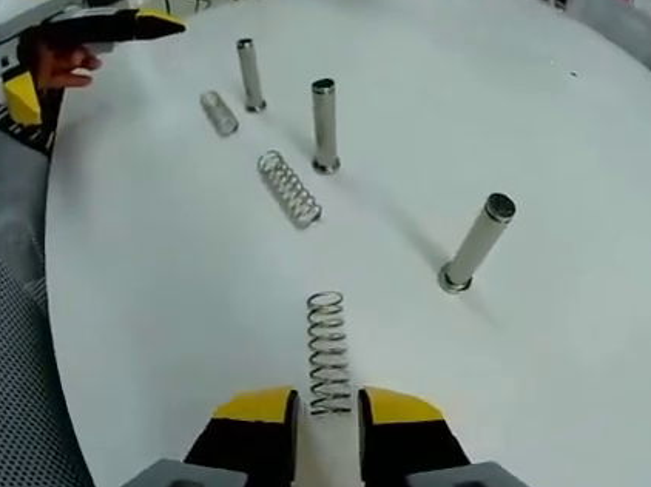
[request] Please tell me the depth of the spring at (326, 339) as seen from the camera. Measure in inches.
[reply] 5.4 in
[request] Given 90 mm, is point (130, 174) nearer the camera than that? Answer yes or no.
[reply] no
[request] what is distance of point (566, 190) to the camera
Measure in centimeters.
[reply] 18.4 cm
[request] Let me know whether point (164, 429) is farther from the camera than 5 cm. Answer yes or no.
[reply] yes
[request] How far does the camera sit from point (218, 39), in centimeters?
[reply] 34.1 cm
